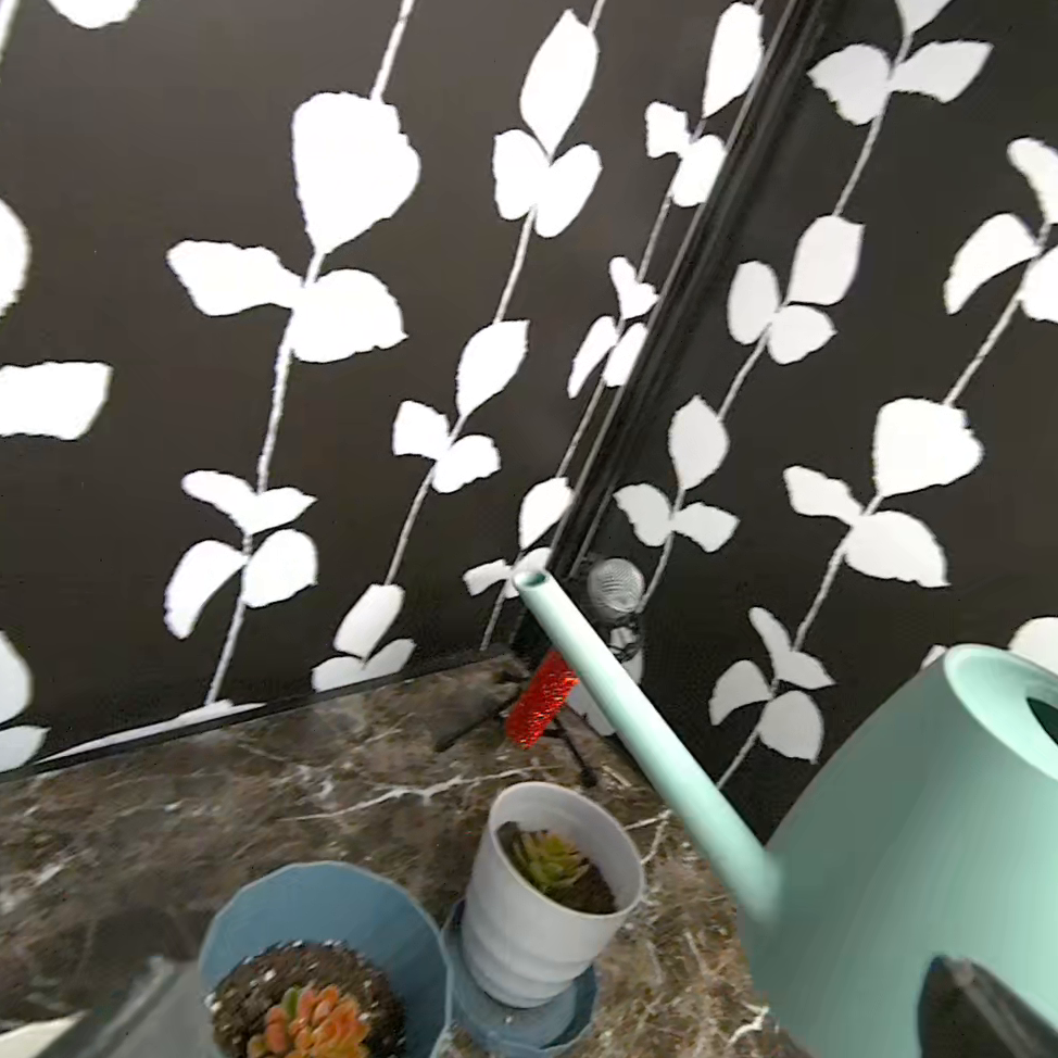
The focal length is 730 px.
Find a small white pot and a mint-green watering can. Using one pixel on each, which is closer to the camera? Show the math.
Small white pot: at (532, 941), depth ≈ 51.7 cm
Mint-green watering can: at (967, 832), depth ≈ 26.1 cm
Depths: 26.1 < 51.7
Answer: mint-green watering can
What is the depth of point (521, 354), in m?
0.76
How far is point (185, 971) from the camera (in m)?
0.09
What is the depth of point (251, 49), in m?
0.44
